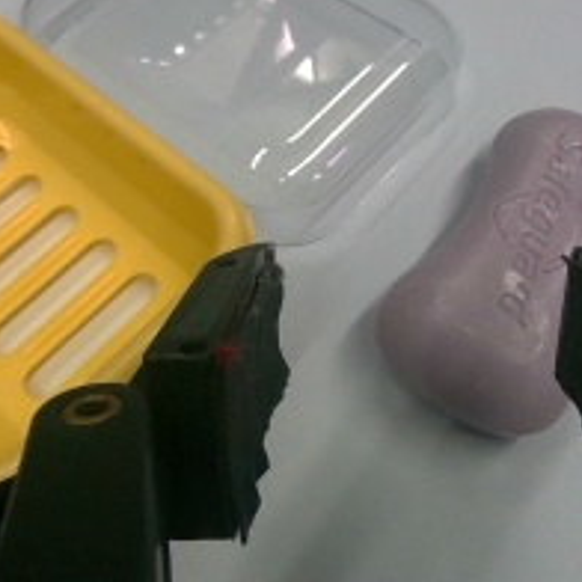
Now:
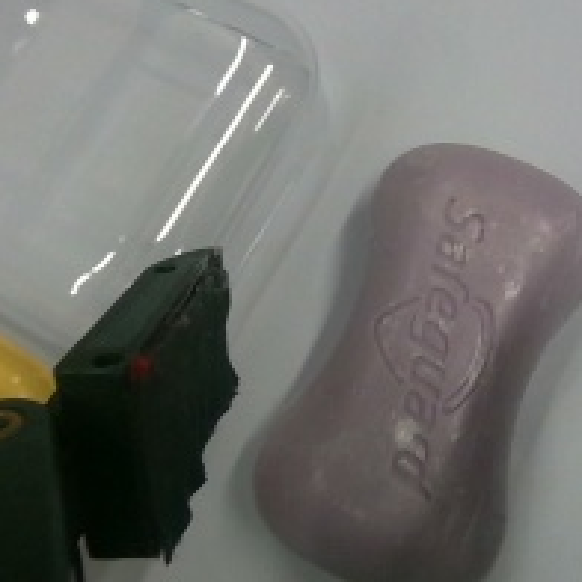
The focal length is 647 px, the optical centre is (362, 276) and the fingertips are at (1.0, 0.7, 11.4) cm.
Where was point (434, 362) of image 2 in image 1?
[539, 237]
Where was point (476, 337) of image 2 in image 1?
[573, 226]
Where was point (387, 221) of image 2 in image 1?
[509, 146]
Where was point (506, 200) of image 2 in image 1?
out of view
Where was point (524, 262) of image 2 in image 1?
out of view
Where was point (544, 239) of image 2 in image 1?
out of view
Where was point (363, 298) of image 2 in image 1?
[489, 190]
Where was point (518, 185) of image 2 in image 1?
out of view
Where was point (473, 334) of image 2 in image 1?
[570, 223]
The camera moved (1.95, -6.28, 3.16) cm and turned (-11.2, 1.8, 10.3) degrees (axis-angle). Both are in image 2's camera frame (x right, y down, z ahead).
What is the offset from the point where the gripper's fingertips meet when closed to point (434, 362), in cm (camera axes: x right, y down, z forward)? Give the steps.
Same point in image 1: (539, 237)
Lens distortion: small
Without the rotation = (539, 237) rotated by (11.2, -1.8, -10.3) degrees = (502, 78)
Shift in y = 78 - 362 = -284 px
Pixels from centre = 78 - 276 = -198 px
Depth = (focal length * move down - pixels from centre * move ahead) / shift = (647 * (-6.28) - (-198) * 3.16) / (-284) = (-4063.16 - (-625.68)) / (-284) = -3437.48 / (-284) = 12.1 cm
Right of the camera = (x - centre x) * depth / focal length = (434 - 362) * 12.1 / 647 = 1.3 cm
Down from the camera = (y - centre y) * depth / focal length = (362 - 276) * 12.1 / 647 = 1.6 cm
Offset = (right, down, depth) - fingertips = (1.3, 1.6, 12.1) - (1.0, 0.7, 11.4) = (0.3, 0.9, 0.7) cm
Between the fingers? maybe
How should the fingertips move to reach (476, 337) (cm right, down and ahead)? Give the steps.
Same point in image 1: (573, 226)
Lens distortion: small
Without the rotation = (573, 226) rotated by (11.2, -1.8, -10.3) degrees = (535, 60)
Shift in y = 60 - 337 = -277 px
Pixels from centre = 60 - 276 = -216 px
Depth = (focal length * move down - pixels from centre * move ahead) / shift = (647 * (-6.28) - (-216) * 3.16) / (-277) = (-4063.16 - (-682.56)) / (-277) = -3380.6 / (-277) = 12.2 cm
Right of the camera = (x - centre x) * depth / focal length = (476 - 362) * 12.2 / 647 = 2.1 cm
Down from the camera = (y - centre y) * depth / focal length = (337 - 276) * 12.2 / 647 = 1.2 cm
Offset = (right, down, depth) - fingertips = (2.1, 1.2, 12.2) - (1.0, 0.7, 11.4) = (1.1, 0.5, 0.8) cm
Between the fingers? maybe
